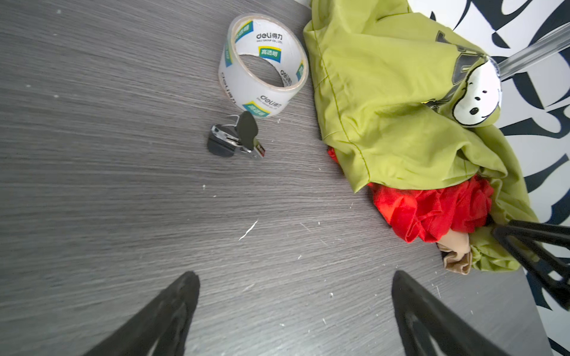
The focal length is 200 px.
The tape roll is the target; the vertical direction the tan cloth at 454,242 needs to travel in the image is up.
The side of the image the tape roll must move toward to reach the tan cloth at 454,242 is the right.
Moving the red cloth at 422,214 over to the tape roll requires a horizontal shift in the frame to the left.
